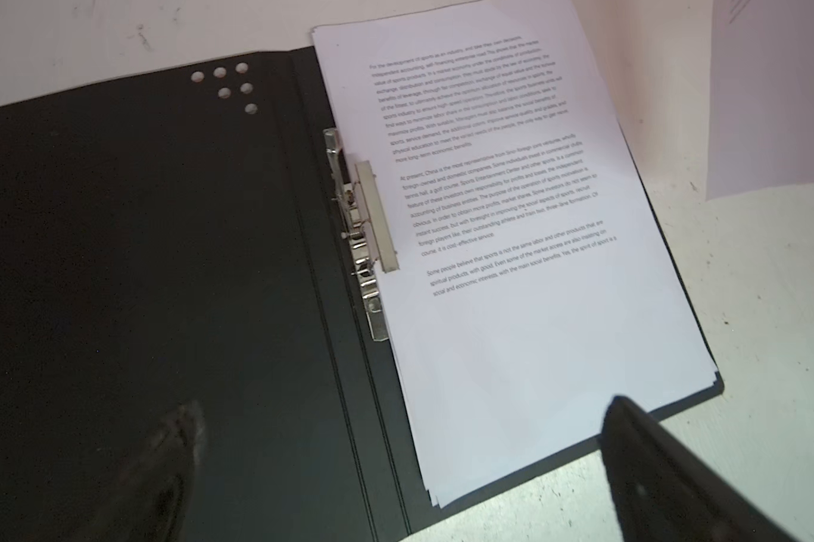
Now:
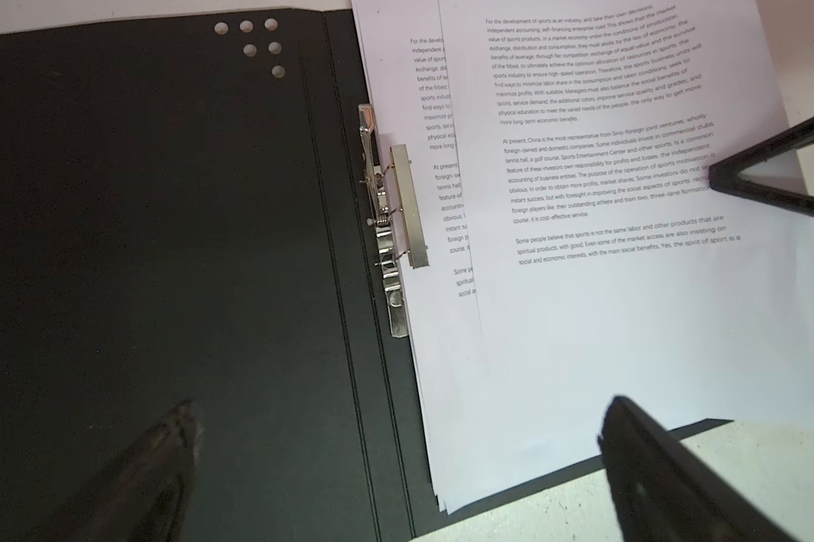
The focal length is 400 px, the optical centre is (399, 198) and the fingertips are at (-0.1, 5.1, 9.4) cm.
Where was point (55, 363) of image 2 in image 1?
[65, 395]
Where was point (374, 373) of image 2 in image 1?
[360, 379]
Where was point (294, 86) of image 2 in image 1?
[266, 120]
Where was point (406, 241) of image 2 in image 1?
[377, 249]
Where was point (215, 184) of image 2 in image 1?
[201, 216]
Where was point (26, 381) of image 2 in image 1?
[40, 413]
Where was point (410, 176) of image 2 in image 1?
[376, 189]
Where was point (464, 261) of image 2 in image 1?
[435, 263]
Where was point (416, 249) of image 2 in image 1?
[387, 256]
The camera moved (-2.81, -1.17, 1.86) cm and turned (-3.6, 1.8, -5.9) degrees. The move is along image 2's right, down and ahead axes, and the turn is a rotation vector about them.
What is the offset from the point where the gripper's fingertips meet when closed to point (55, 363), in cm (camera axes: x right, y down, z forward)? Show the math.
Match in image 1: (65, 395)
Lens distortion: small, but non-square pixels can throw off triangulation
Depth by eye ≈ 21.0 cm
Right of the camera ≈ -18.1 cm
Down from the camera ≈ 8.2 cm
From the fingertips = (right, down, depth) - fingertips = (-18.1, 8.2, 21.0) - (-0.1, 5.1, 9.4) = (-18.0, 3.1, 11.6) cm
Would closing now pinch that exact spot? no
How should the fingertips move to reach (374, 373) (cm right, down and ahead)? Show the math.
Match in image 1: (360, 379)
Lens distortion: small
Without the rotation = (360, 379) rotated by (3.6, -1.8, 5.9) degrees = (332, 345)
Parallax in x = 332 - 374 = -42 px
Pixels from centre = 332 - 399 = -67 px
Depth = (focal length × move right - pixels from centre × move ahead) / parallax = (400 × (-2.81) - (-67) × 1.86) / (-42) = (-1124 - (-124.62)) / (-42) = -999.38 / (-42) = 23.8 cm
Right of the camera ≈ -1.4 cm
Down from the camera ≈ 9.7 cm
From the fingertips = (right, down, depth) - fingertips = (-1.4, 9.7, 23.8) - (-0.1, 5.1, 9.4) = (-1.3, 4.6, 14.4) cm
Would closing now pinch that exact spot? no
